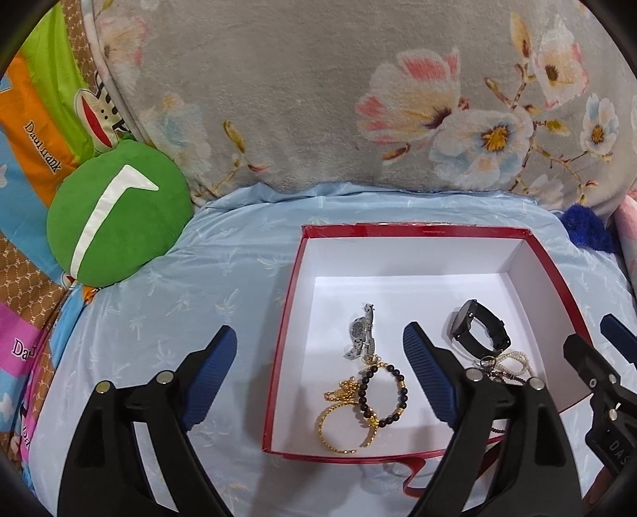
Please determine whether the surface at (x=408, y=111) is closer to the camera than the surface at (x=290, y=303). Write 1 for yes and 0 for no. Answer: 0
Depth-wise, the surface at (x=462, y=81) or the surface at (x=120, y=207): which comes first? Answer: the surface at (x=462, y=81)
Say the depth of the surface at (x=342, y=439). (Unit: inches) Answer: approximately 7.4 inches
Which of the two, the surface at (x=251, y=409) or the surface at (x=443, y=173), is further from the camera? Answer: the surface at (x=443, y=173)
Not the pixel distance, the real one: how far is the surface at (x=342, y=439) from the surface at (x=462, y=81)? (Unit: inches) Answer: approximately 19.6 inches
What is the direct line distance between the surface at (x=443, y=173) and the surface at (x=251, y=409)? (Unit: inches) Answer: approximately 19.5 inches
